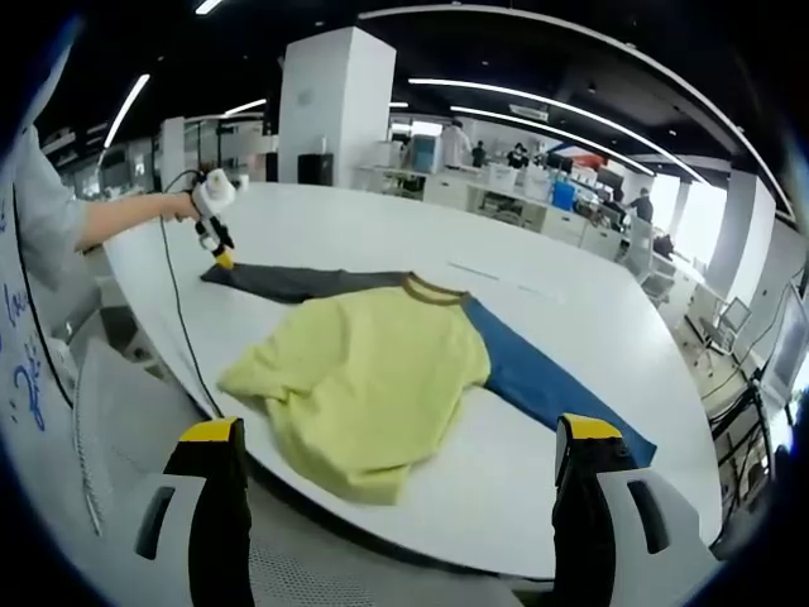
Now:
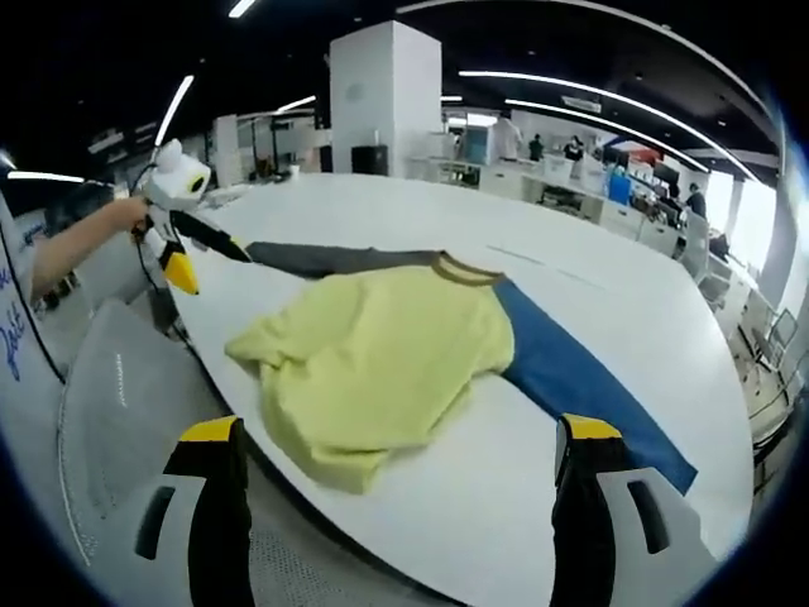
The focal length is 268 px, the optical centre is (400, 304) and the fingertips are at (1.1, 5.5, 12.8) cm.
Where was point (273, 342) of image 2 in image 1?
[270, 374]
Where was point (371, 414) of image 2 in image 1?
[385, 435]
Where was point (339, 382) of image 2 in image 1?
[348, 410]
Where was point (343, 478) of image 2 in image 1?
[376, 495]
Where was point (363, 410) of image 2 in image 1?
[378, 433]
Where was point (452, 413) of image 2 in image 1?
[451, 426]
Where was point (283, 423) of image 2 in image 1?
[309, 455]
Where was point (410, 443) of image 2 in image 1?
[423, 456]
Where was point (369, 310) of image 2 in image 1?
[357, 335]
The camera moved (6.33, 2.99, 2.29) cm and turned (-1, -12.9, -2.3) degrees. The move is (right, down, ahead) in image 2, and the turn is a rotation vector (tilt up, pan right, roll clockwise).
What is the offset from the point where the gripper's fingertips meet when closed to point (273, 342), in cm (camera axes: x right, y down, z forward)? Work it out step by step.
Match in image 1: (270, 374)
Lens distortion: large, but it mostly cancels out here
Without the rotation = (270, 374) rotated by (1, 12.9, 2.3) degrees = (336, 360)
Parallax in x = 336 - 273 = 63 px
Pixels from centre = 336 - 400 = -64 px
Depth = (focal length · move right - pixels from centre · move ahead) / parallax = (268 · 6.33 - (-64) · 2.29) / 63 = (1696.44 - (-146.56)) / 63 = 1843 / 63 = 29.3 cm
Right of the camera ≈ -15.0 cm
Down from the camera ≈ 4.5 cm
Offset = (right, down, depth) - fingertips = (-15.0, 4.5, 29.3) - (1.1, 5.5, 12.8) = (-16.1, -1.0, 16.5) cm
Is that point where the fingertips would close? no
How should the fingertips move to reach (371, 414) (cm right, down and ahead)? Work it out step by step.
Match in image 1: (385, 435)
Lens distortion: small
Without the rotation = (385, 435) rotated by (1, 12.9, 2.3) degrees = (440, 431)
Parallax in x = 440 - 371 = 69 px
Pixels from centre = 440 - 400 = 40 px
Depth = (focal length · move right - pixels from centre · move ahead) / parallax = (268 · 6.33 - 40 · 2.29) / 69 = (1696.44 - 91.6) / 69 = 1604.84 / 69 = 23.3 cm
Right of the camera ≈ -2.7 cm
Down from the camera ≈ 10.1 cm
Offset = (right, down, depth) - fingertips = (-2.7, 10.1, 23.3) - (1.1, 5.5, 12.8) = (-3.8, 4.6, 10.5) cm
Is that point where the fingertips would close? no
